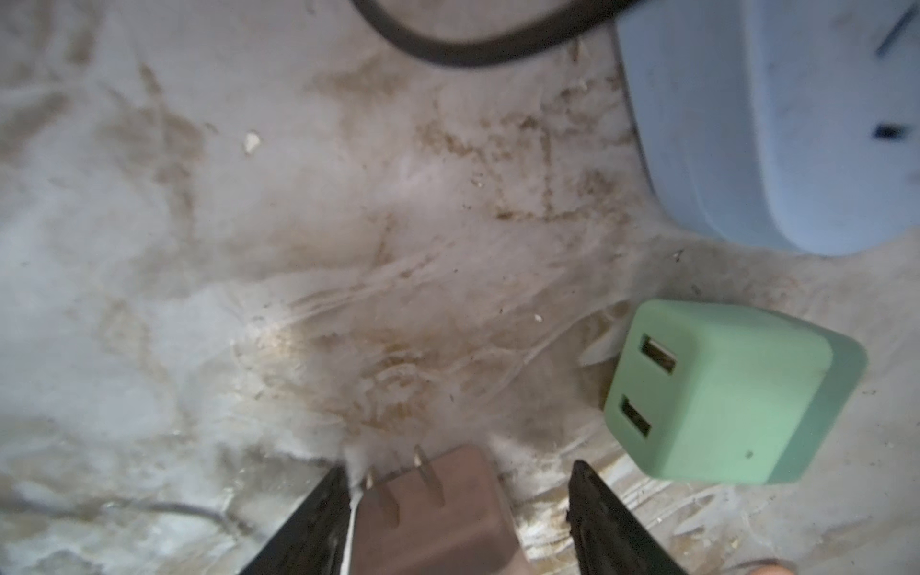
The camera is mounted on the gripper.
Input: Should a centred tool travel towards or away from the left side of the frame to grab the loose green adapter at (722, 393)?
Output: away from
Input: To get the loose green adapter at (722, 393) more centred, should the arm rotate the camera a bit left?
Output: no
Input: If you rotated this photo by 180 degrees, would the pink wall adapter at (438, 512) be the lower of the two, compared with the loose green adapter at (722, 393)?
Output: no
